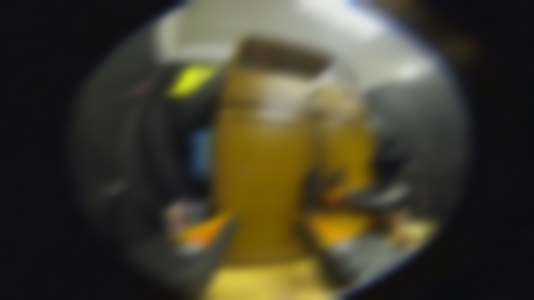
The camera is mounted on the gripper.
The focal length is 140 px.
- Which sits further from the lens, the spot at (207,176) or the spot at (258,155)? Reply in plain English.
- the spot at (207,176)
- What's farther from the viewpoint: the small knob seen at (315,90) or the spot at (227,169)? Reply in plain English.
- The small knob seen at (315,90), I'd say.
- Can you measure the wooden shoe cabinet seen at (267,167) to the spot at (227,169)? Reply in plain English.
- About 9.9 centimetres, straight-line.
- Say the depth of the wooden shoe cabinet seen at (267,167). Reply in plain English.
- The camera is 33.3 centimetres from the wooden shoe cabinet seen at (267,167).
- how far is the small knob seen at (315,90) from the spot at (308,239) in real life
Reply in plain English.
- Roughly 45.0 centimetres in a straight line.
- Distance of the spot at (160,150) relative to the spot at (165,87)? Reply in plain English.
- About 53.5 centimetres, straight-line.
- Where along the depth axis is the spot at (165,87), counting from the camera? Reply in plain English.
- Looks like 65.1 centimetres.
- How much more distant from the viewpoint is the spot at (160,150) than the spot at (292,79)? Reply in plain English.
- Roughly 21.8 centimetres farther from the camera.
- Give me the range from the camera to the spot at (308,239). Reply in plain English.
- Estimated at 9.4 centimetres.
